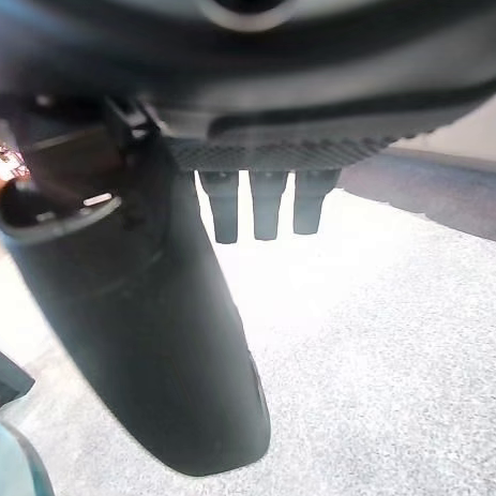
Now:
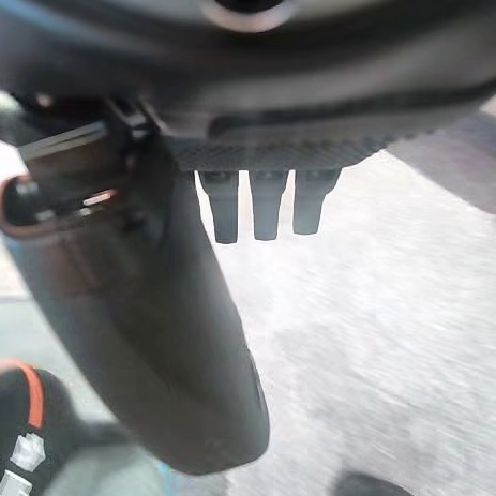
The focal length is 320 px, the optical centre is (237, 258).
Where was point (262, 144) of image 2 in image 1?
on the gripper
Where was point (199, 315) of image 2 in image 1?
on the gripper
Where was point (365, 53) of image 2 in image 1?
on the gripper
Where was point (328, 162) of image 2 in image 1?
on the gripper
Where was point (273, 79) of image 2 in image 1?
on the gripper
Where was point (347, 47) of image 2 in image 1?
on the gripper
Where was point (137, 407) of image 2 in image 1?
on the gripper
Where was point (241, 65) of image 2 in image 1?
on the gripper
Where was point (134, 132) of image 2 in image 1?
on the gripper
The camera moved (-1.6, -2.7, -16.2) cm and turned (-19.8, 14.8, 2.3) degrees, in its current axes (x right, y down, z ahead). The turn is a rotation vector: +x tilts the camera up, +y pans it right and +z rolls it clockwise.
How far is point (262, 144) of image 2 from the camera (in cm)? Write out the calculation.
Same point in image 1: it moves with the camera, so can't triangulate
Depth ~ 6.5 cm
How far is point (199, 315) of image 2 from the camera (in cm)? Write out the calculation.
Same point in image 1: it moves with the camera, so can't triangulate
Depth ~ 6.5 cm
